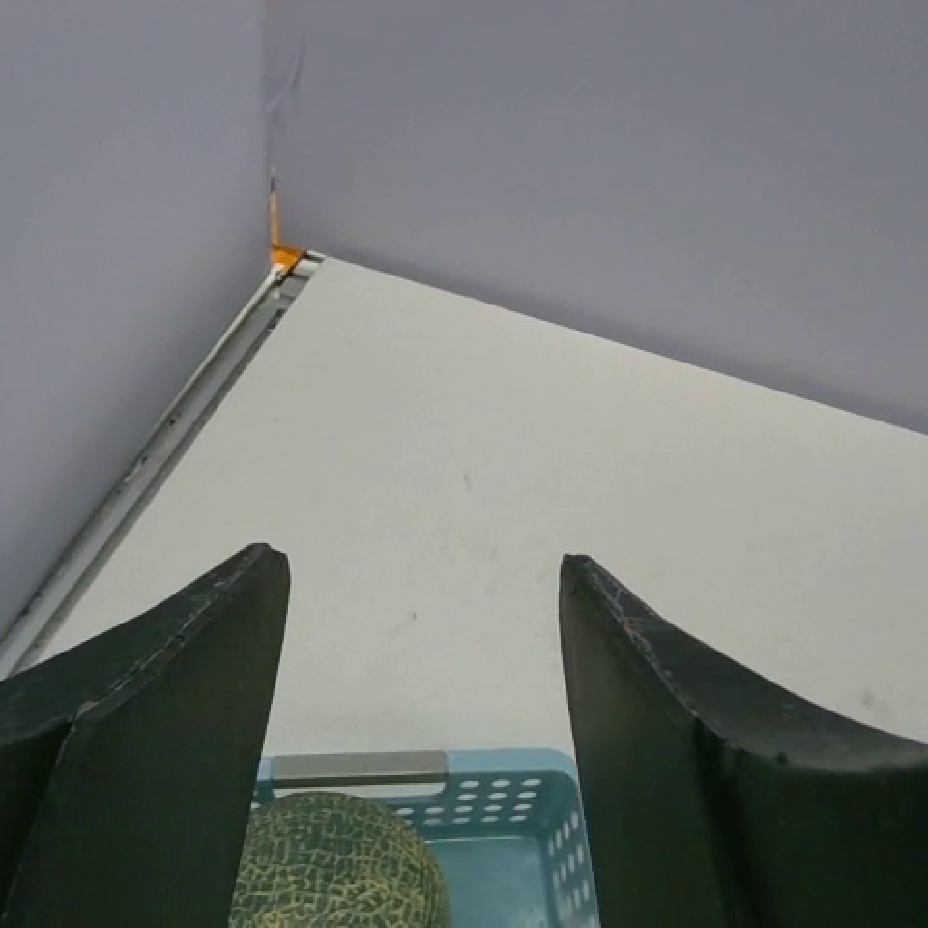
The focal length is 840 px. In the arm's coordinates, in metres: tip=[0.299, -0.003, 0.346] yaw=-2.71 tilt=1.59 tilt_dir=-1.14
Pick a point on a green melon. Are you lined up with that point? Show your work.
Green melon: pixel (341, 870)
Going straight down, the gripper lands at: (371, 892)
Offset right in the image ≈ -0.012 m
Offset up in the image ≈ 0.007 m
Image right, in the arm's axes = (cos(yaw), sin(yaw)) = (cos(-2.71), sin(-2.71)) = (-0.908, -0.418)
Image up, in the arm's axes = (-sin(yaw), cos(yaw)) = (0.418, -0.908)
Move = offset right × image right + offset up × image up = -0.012 × (-0.908, -0.418) + 0.007 × (0.418, -0.908) = (0.014, -0.001) m
Target = tip + move = (0.299, -0.003) + (0.014, -0.001) = (0.313, -0.004) m
Length of the move = √(0.014² + (-0.001)²) = 0.014 m
Lined up (within 0.02 m)? 0.014 < 0.02, so yes
